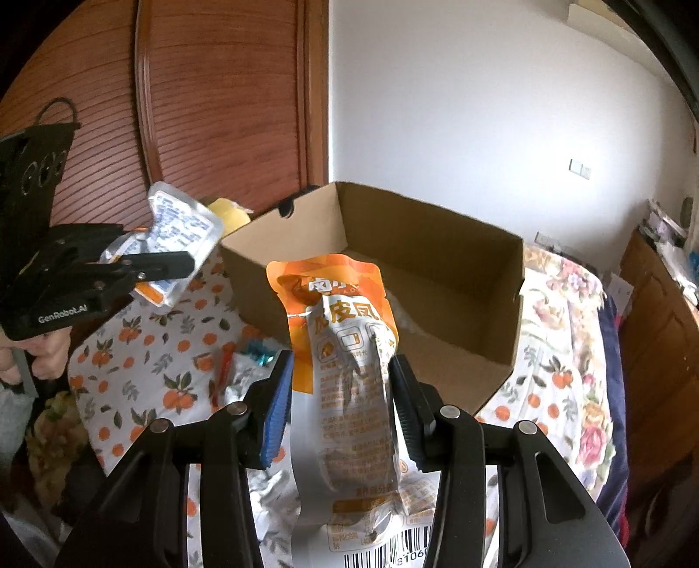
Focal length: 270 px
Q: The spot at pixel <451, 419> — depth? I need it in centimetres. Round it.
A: 7
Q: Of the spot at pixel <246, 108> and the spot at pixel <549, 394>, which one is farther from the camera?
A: spot at pixel <246, 108>
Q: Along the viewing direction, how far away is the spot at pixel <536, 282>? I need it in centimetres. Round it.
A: 84
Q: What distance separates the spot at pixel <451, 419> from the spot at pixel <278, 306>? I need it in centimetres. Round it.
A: 22
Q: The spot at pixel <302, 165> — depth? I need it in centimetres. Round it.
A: 116
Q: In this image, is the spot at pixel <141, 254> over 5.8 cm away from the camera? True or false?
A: True.
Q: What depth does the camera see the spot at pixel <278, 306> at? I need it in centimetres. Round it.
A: 26
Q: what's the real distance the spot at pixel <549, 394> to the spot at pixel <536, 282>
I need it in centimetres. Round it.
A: 78
